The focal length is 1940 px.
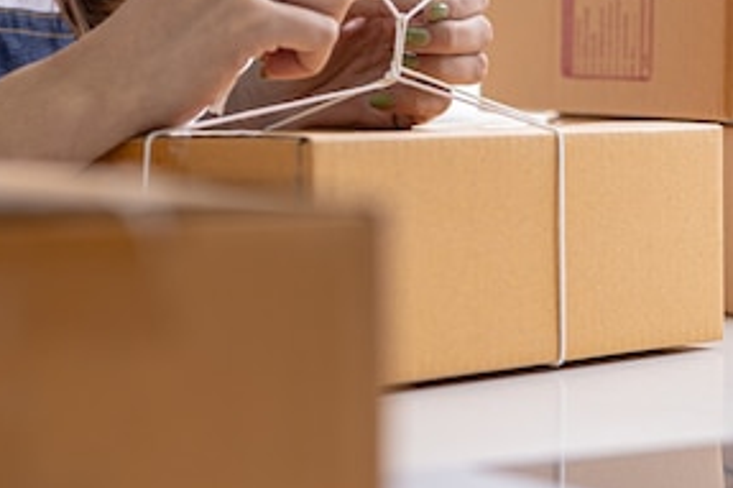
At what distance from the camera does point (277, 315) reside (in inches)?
15.2

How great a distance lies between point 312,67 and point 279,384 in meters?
0.61

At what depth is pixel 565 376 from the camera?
2.86 ft

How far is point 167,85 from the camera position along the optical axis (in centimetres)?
96

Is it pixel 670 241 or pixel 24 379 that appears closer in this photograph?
pixel 24 379

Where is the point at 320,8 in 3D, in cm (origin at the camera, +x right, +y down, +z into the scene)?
(-2, -11, 95)

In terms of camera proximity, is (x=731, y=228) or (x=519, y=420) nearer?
(x=519, y=420)

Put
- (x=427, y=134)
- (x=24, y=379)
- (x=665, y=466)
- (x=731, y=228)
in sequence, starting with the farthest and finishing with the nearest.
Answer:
(x=731, y=228)
(x=427, y=134)
(x=665, y=466)
(x=24, y=379)

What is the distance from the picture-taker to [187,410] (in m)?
0.38

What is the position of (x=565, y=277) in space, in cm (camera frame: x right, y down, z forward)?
(9, 2, 89)

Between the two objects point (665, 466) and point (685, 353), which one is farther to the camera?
point (685, 353)

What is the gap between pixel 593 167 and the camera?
894mm

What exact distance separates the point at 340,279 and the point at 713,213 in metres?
0.58

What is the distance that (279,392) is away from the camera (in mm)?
389

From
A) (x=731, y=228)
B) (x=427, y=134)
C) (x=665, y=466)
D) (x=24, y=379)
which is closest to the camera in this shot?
(x=24, y=379)

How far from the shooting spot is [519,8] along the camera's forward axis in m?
1.31

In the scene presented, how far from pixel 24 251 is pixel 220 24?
60 cm

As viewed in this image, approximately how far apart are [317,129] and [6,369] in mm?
554

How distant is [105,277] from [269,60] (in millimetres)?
636

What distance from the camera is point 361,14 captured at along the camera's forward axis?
1.09 metres

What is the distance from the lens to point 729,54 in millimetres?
1134

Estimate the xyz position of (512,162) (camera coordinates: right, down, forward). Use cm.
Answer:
(6, -4, 86)

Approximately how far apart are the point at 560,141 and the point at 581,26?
39 centimetres
